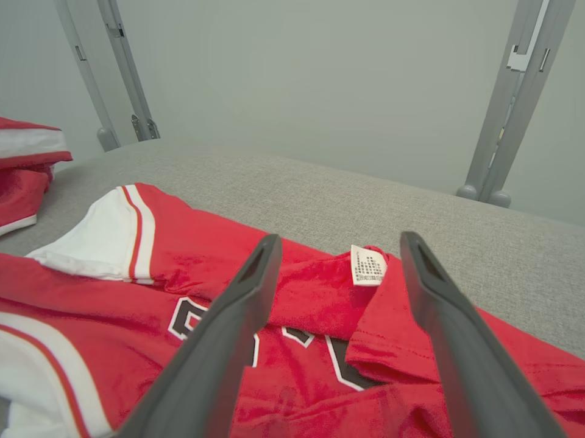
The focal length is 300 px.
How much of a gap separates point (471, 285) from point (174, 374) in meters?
0.227

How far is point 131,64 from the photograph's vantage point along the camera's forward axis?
3.090 ft

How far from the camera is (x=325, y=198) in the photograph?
339 mm

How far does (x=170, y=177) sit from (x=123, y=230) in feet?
0.453

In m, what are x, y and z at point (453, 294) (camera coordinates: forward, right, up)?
(0.074, 0.042, -0.020)

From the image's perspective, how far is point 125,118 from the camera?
40.32 inches

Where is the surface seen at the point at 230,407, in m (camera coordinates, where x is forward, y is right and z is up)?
(0.069, -0.014, -0.043)

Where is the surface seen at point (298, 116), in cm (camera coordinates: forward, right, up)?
(72.8, 1.7, 24.9)

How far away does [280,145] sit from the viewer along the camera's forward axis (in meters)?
0.807

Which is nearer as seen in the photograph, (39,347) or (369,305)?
(369,305)

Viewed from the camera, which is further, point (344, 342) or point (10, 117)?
point (10, 117)

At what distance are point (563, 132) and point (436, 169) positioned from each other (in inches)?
9.01

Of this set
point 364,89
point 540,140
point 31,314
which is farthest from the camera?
point 364,89

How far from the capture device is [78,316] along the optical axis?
20.7cm

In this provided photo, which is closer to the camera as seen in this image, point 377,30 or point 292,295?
point 292,295

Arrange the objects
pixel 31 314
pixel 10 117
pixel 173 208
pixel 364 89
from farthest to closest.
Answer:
1. pixel 10 117
2. pixel 364 89
3. pixel 173 208
4. pixel 31 314

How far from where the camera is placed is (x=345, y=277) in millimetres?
201

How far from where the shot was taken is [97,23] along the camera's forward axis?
87.4cm

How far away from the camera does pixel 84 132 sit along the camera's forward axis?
0.899m

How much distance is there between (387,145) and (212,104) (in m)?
0.503

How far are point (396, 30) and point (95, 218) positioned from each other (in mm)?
555

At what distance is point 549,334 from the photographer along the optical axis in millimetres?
180

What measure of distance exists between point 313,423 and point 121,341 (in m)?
0.121
